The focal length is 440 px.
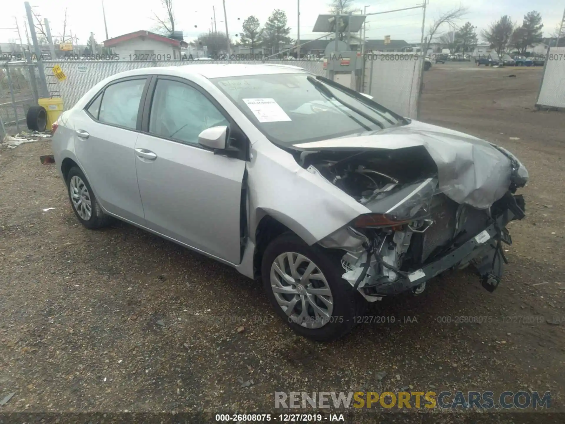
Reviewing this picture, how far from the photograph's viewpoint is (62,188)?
6.62 m

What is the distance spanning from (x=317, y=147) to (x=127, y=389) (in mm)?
1899

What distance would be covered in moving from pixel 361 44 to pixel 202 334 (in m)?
10.1

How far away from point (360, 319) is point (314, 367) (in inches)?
18.3

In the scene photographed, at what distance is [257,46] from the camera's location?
29.4 meters

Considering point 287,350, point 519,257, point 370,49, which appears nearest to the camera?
point 287,350

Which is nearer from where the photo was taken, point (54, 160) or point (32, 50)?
point (54, 160)

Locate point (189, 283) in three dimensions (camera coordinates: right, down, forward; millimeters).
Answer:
(-818, 622, 3820)

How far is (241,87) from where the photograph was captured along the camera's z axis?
346 cm

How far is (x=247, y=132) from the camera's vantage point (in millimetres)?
3057

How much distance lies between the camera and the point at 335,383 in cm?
264

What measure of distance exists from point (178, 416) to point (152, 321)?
39.1 inches

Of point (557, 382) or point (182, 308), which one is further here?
point (182, 308)

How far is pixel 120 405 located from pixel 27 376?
2.38 ft

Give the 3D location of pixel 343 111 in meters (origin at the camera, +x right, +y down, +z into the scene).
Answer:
(0.51, -0.85, 3.70)

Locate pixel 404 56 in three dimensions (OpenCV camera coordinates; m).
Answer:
(2.90, -3.68, 10.37)

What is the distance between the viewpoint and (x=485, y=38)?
2682 inches

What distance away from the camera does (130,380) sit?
2721 millimetres

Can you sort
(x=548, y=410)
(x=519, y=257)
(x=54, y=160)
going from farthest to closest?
(x=54, y=160) > (x=519, y=257) > (x=548, y=410)

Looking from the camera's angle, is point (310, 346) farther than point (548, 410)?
Yes

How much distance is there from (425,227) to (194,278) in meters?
2.14

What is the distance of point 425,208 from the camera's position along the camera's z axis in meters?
2.57

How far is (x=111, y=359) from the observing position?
2.90 meters
